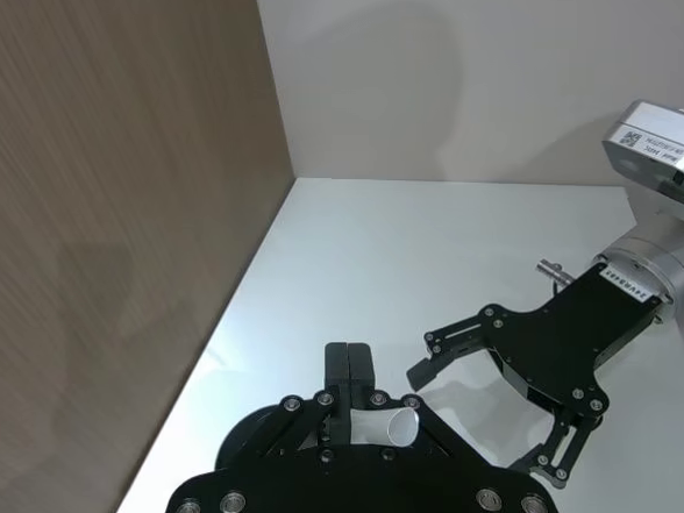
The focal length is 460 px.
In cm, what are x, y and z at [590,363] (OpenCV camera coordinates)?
(14.6, 6.3, 27.1)

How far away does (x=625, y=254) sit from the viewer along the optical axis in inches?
11.54

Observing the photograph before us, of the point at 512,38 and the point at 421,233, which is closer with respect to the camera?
the point at 512,38

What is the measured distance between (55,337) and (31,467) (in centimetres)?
9.0

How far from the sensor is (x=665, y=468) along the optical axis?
1.291 feet

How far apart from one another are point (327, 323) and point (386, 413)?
1.272 feet

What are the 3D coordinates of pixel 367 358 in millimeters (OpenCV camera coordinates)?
(10, 40, 178)

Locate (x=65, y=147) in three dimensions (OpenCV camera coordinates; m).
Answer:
(-0.199, -0.079, 0.322)

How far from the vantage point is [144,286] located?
0.423 metres

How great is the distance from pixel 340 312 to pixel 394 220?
192 mm

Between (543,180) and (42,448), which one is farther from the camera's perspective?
(543,180)

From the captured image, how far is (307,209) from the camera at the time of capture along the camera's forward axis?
72.6cm

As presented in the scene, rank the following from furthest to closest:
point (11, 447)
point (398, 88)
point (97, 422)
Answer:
point (398, 88) > point (97, 422) > point (11, 447)

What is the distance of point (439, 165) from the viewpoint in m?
0.717

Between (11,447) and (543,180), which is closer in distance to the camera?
(11,447)

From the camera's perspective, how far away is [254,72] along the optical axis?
0.612m

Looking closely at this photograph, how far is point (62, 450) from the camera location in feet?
1.115

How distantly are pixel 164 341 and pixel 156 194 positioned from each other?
0.148 metres

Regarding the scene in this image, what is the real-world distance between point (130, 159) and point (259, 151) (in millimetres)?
275

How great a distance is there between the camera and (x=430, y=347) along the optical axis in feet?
1.003

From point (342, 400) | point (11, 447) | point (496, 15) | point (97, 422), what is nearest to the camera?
point (342, 400)

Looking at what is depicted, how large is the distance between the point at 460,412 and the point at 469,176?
400 millimetres

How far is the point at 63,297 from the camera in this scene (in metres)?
0.332
